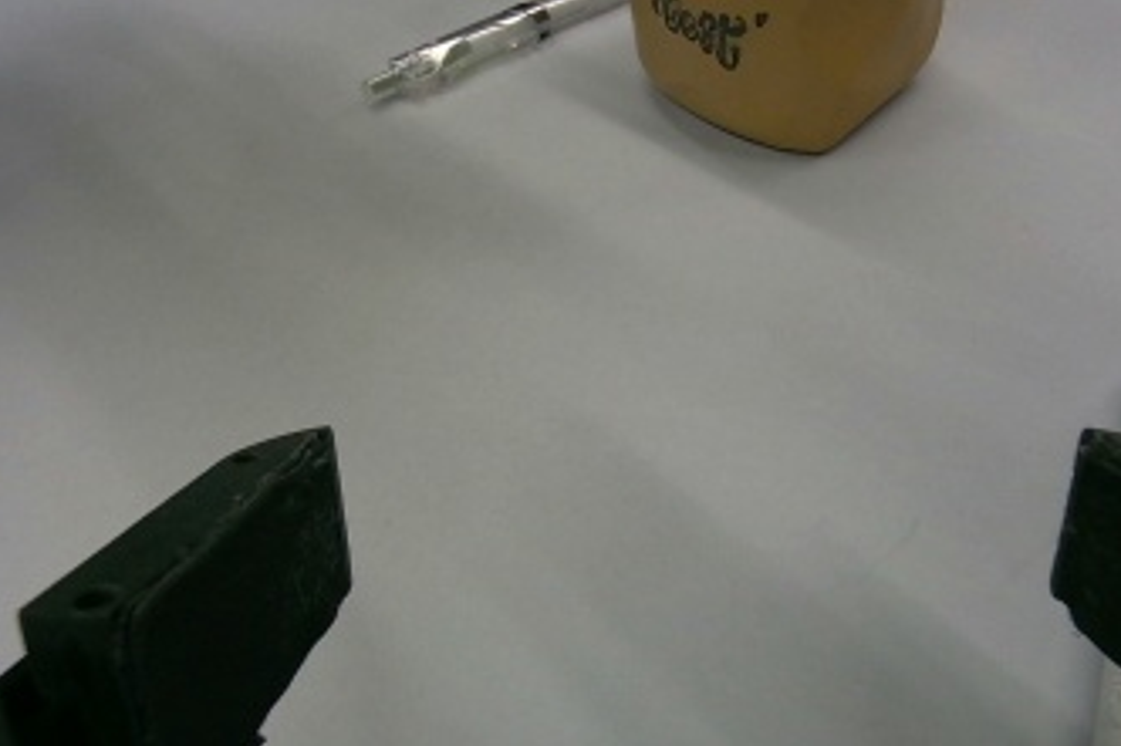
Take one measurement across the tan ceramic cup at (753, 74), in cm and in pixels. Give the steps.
Real size ~ 7.1 cm
Opposite edges: (649, 74), (913, 74)
Apparent size = 913 - 649 = 264 px
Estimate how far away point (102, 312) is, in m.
0.205
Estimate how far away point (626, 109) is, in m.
0.223
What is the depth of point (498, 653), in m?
0.136
